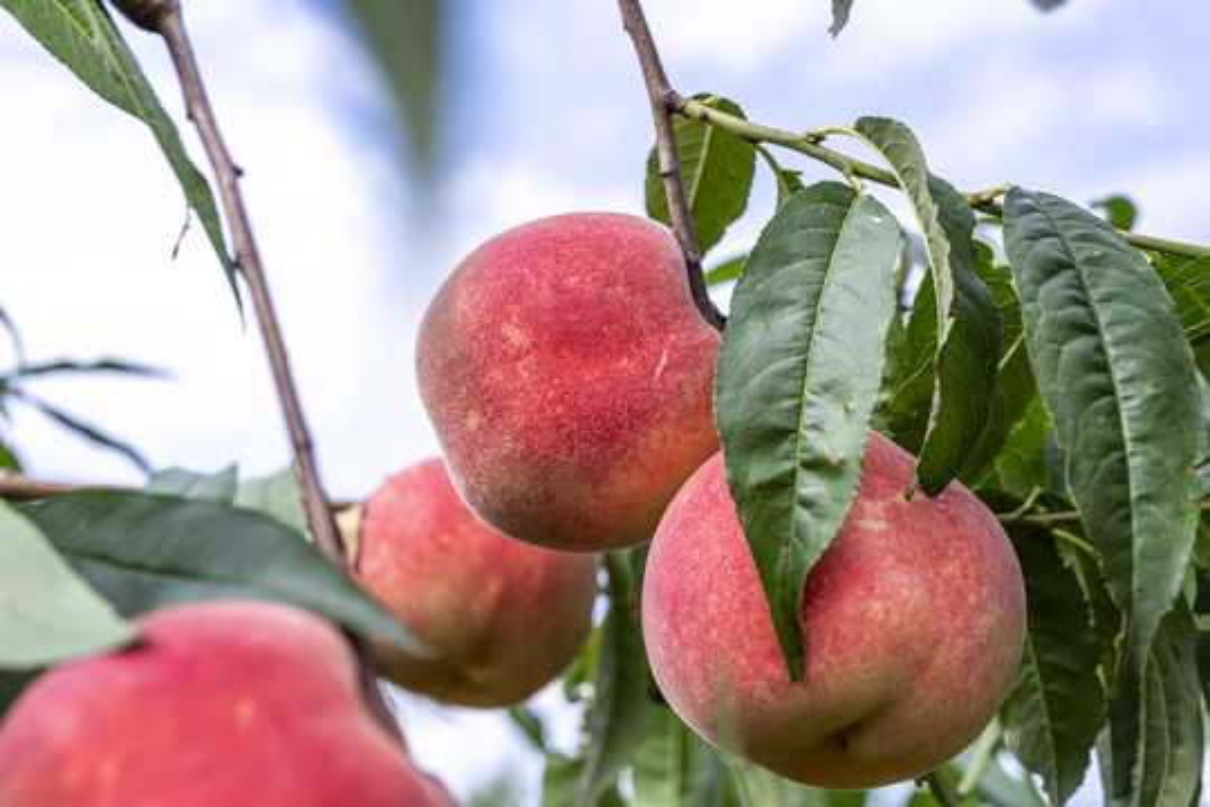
> Would the peach at 859,631 make it through a 4 centimeters-wide passage? Return JSON.
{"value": false}
> What depth would a depth sensor at the camera report for the peach at 859,631, in centimeters? No need to be exact. Return JSON.
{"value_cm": 44}
> Compute the norm of the vector from the tree branch at 254,283 to the peach at 859,631. Measure in centimeters. No need to be exact. Return JSON.
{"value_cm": 14}
> So how far away from us is the green leaf at 805,384 in this picture, in centimeters? No need to be exact. Return JSON.
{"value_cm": 44}
> Judging by the image, how wide do you think the green leaf at 805,384 is, in centimeters? No need to be exact. Return JSON.
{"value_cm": 3}
